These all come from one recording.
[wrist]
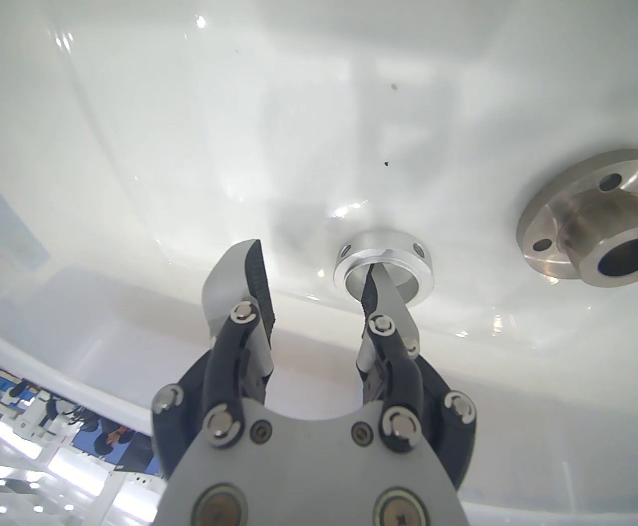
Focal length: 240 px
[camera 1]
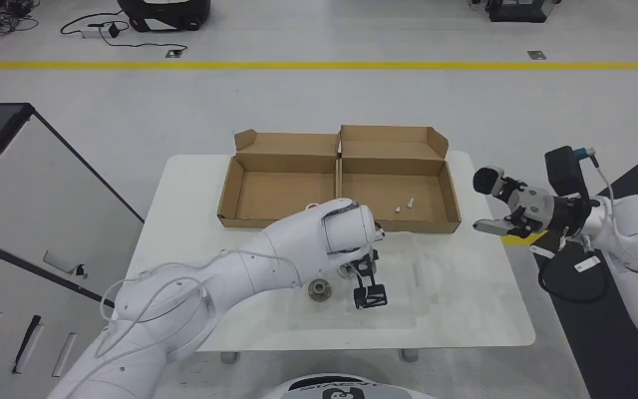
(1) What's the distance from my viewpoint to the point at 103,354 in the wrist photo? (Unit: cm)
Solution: 13.6 centimeters.
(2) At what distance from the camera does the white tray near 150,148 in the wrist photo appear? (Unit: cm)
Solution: 11.2 centimeters.
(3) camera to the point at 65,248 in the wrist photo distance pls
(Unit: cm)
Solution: 20.9 centimeters.
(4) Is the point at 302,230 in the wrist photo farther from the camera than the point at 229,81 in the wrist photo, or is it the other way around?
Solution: The point at 302,230 in the wrist photo.
